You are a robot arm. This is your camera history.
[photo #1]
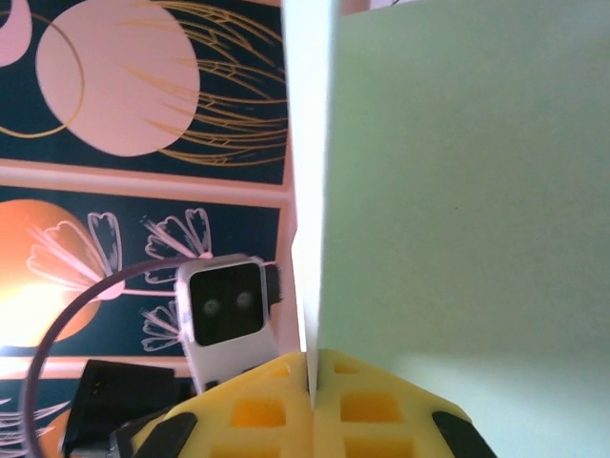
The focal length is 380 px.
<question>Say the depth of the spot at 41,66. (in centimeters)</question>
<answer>~59.5 centimetres.</answer>
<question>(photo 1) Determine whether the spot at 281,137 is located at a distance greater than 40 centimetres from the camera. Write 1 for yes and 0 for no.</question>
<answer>1</answer>
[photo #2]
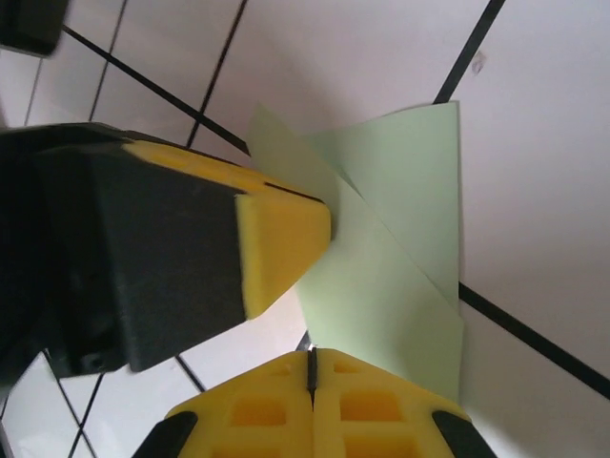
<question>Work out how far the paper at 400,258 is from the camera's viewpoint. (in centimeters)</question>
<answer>~11.4 centimetres.</answer>
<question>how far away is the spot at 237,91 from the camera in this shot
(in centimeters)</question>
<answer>~15.7 centimetres.</answer>
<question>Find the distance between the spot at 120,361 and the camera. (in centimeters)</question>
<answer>~10.2 centimetres.</answer>
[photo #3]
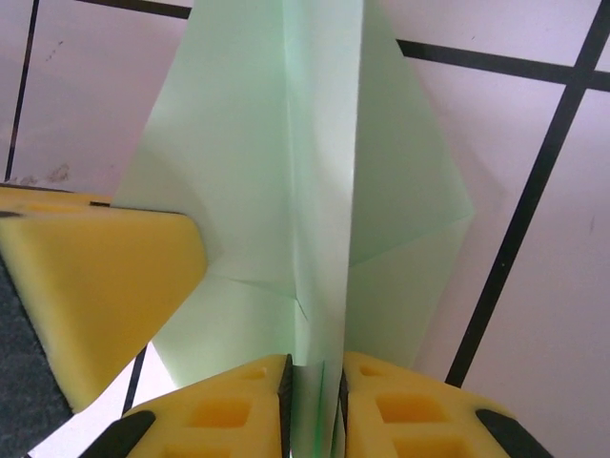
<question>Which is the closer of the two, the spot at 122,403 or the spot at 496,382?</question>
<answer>The spot at 496,382.</answer>
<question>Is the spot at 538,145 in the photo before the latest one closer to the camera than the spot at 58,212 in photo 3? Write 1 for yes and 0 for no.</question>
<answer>0</answer>
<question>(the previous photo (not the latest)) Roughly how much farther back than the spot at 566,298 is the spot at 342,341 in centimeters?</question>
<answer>~3.5 centimetres.</answer>
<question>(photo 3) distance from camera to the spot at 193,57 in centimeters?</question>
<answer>~8.9 centimetres.</answer>
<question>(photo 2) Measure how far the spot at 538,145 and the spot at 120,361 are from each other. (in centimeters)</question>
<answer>~12.3 centimetres.</answer>
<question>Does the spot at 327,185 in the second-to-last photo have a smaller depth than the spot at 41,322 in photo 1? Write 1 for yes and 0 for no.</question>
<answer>1</answer>
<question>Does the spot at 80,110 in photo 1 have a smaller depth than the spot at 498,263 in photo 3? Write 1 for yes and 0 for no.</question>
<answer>0</answer>
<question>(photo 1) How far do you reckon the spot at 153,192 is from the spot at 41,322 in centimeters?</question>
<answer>~29.9 centimetres.</answer>
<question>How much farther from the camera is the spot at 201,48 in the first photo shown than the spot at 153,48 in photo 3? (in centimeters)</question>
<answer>50.4 centimetres.</answer>
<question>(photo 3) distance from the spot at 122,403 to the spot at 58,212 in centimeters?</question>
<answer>~10.8 centimetres.</answer>
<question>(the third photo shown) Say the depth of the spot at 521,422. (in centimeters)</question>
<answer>~8.9 centimetres.</answer>
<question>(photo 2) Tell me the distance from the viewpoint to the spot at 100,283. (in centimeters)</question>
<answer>~9.6 centimetres.</answer>
